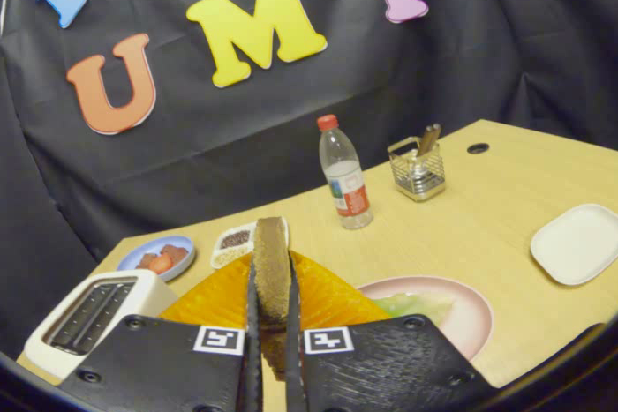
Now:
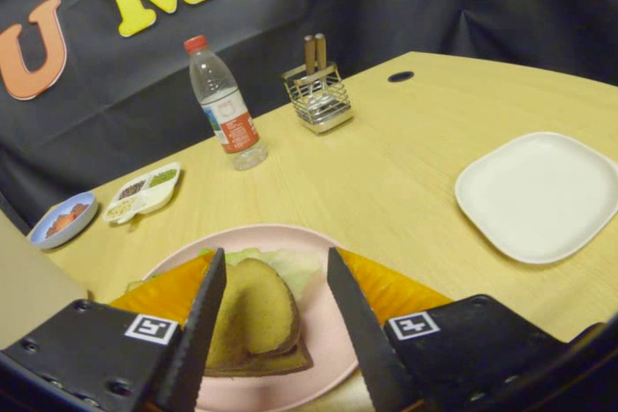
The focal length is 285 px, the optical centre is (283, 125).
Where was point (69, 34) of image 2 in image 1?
[158, 75]
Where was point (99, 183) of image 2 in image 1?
[181, 223]
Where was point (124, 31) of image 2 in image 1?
[217, 81]
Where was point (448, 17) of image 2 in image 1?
[510, 80]
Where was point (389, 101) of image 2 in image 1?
[471, 172]
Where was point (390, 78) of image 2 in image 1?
[469, 149]
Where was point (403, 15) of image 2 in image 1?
[472, 79]
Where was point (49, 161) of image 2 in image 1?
[125, 196]
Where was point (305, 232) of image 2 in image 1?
[439, 283]
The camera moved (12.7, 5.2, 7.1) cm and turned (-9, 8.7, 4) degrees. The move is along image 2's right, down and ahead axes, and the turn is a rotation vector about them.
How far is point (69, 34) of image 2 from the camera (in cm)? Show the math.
Same point in image 1: (158, 75)
Lens distortion: too large to triangulate
Depth ~ 61.3 cm
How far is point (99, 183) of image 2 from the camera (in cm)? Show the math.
Same point in image 1: (181, 223)
Lens distortion: too large to triangulate
Depth ~ 73.2 cm
